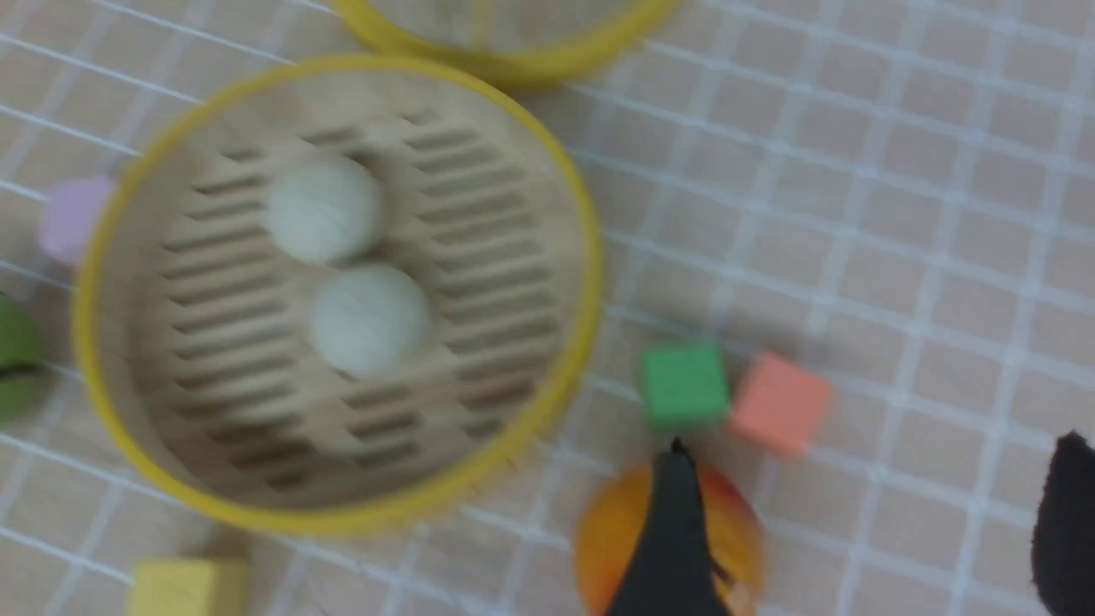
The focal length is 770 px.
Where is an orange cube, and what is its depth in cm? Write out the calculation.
Pixel: (784, 396)
Edges: (739, 385), (818, 426)
Size in the image = sqrt((818 - 739)**2 + (426 - 385)**2) = 89 px
True size ~ 3.8 cm
Depth = focal length * true size / size in the image = 770 * 3.8 / 89 = 32.9 cm
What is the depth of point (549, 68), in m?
0.43
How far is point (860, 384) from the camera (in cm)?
38.2
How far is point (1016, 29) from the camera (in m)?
0.44
